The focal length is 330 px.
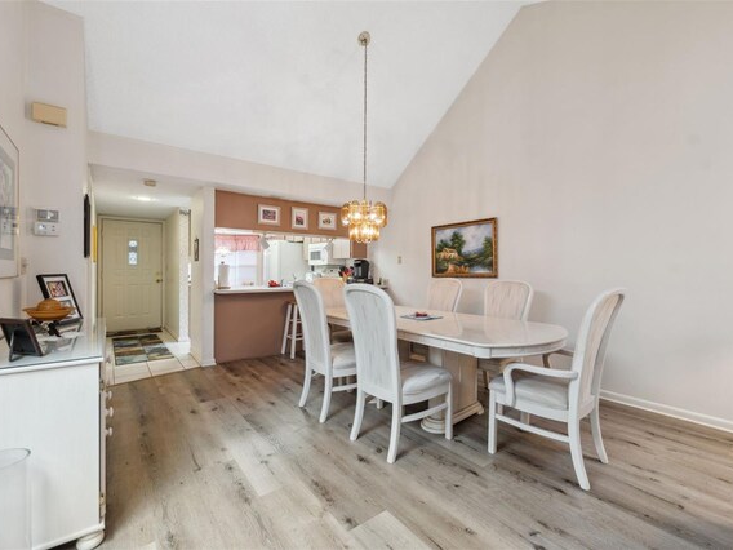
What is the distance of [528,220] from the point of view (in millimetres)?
3370

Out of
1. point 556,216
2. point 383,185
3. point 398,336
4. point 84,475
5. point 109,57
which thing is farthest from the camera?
point 383,185

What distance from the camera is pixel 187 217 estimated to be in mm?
5245

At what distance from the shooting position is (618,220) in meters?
2.77

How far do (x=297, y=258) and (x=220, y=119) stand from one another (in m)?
2.43

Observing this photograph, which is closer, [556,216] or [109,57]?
[109,57]

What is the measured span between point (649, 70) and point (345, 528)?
12.4 ft

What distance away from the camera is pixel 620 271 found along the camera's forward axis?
2.76 m

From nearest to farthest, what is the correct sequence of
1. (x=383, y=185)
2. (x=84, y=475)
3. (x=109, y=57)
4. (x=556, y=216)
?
(x=84, y=475)
(x=109, y=57)
(x=556, y=216)
(x=383, y=185)

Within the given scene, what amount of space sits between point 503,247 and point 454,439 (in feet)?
7.11

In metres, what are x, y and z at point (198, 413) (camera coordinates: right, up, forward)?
(-1.30, -1.07, 2.62)

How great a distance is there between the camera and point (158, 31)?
254 centimetres

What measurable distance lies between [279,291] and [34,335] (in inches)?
121

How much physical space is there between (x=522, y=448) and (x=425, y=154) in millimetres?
3706

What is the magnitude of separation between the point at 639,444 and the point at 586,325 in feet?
3.93

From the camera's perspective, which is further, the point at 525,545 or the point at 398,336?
the point at 398,336

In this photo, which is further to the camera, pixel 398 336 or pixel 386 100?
pixel 386 100

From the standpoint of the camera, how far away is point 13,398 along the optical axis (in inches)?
48.0

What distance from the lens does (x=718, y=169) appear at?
231cm

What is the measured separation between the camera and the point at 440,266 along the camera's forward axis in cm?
426

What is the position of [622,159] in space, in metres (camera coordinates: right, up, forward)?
(2.15, 0.97, 2.74)

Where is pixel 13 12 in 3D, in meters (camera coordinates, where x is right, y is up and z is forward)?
(-1.93, 1.44, 1.88)

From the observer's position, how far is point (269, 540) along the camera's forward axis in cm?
140
